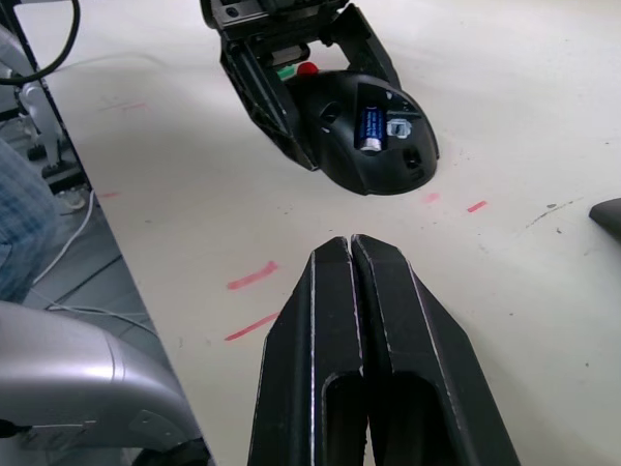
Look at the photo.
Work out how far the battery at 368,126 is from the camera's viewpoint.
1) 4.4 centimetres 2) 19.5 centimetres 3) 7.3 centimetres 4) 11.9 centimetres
2

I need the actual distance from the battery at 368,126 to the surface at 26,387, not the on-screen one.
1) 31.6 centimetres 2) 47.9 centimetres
1

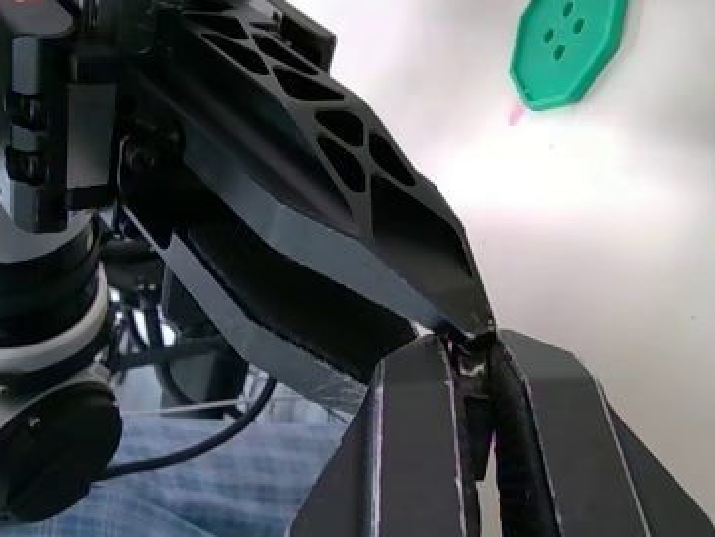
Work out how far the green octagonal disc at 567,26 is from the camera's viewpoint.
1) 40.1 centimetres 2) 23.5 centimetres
2

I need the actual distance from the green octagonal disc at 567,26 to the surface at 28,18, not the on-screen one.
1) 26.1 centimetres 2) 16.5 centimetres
2

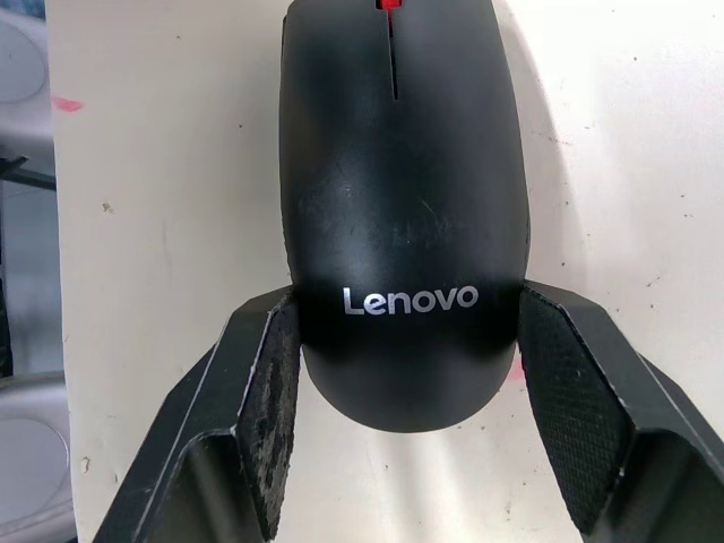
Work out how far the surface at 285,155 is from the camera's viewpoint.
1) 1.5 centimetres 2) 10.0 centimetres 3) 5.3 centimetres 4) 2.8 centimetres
2

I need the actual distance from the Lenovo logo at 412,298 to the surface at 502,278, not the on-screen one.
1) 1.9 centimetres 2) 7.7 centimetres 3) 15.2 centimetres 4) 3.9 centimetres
1

